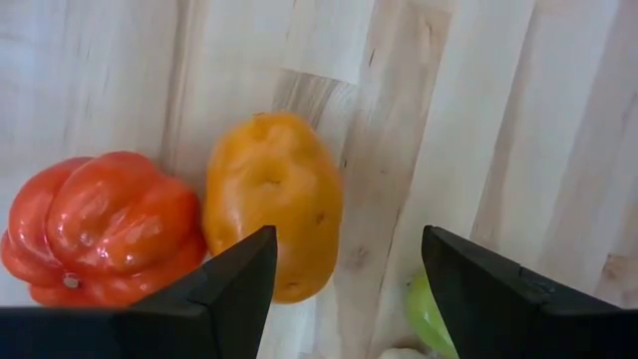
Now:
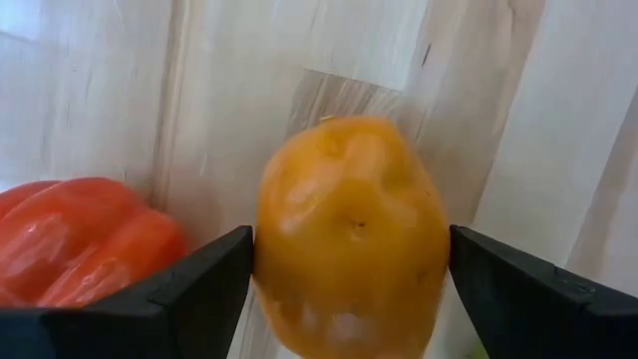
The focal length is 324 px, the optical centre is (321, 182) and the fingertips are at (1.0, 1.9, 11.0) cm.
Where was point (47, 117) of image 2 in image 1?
[70, 109]
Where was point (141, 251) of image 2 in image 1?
[163, 207]
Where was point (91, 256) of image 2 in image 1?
[129, 211]
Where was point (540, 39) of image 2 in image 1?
[448, 47]
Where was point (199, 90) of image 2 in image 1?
[200, 85]
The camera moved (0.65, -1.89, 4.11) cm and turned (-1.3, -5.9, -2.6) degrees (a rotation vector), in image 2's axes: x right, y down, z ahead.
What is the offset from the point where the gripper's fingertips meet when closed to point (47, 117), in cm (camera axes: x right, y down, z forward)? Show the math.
Match in image 1: (70, 109)
Lens distortion: small
With the camera's turn undone = (70, 109) rotated by (1.3, 5.9, 2.6) degrees = (122, 97)
Disparity in x = 122 - 47 = 75 px
Pixels from centre = 122 - 321 = -199 px
Depth = (focal length * move right - pixels from centre * move ahead) / disparity = (324 * 0.65 - (-199) * 4.11) / 75 = (210.6 - (-817.89)) / 75 = 1028.49 / 75 = 13.7 cm
Right of the camera ≈ -11.8 cm
Down from the camera ≈ -2.8 cm
From the fingertips = (right, down, depth) - fingertips = (-11.8, -2.8, 13.7) - (1.0, 1.9, 11.0) = (-12.8, -4.7, 2.7) cm
Is that point where the fingertips would close? no
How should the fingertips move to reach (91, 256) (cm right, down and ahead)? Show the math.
Match in image 1: (129, 211)
Lens distortion: small
With the camera's turn undone = (129, 211) rotated by (1.3, 5.9, 2.6) degrees = (171, 195)
Disparity in x = 171 - 91 = 80 px
Pixels from centre = 171 - 321 = -150 px
Depth = (focal length * move right - pixels from centre * move ahead) / disparity = (324 * 0.65 - (-150) * 4.11) / 80 = (210.6 - (-616.5)) / 80 = 827.1 / 80 = 10.3 cm
Right of the camera = (x - centre x) * depth / focal length = (91 - 321) * 10.3 / 324 = -7.3 cm
Down from the camera = (y - centre y) * depth / focal length = (256 - 182) * 10.3 / 324 = 2.4 cm
From the fingertips = (right, down, depth) - fingertips = (-7.3, 2.4, 10.3) - (1.0, 1.9, 11.0) = (-8.3, 0.5, -0.7) cm
Is that point where the fingertips would close? no
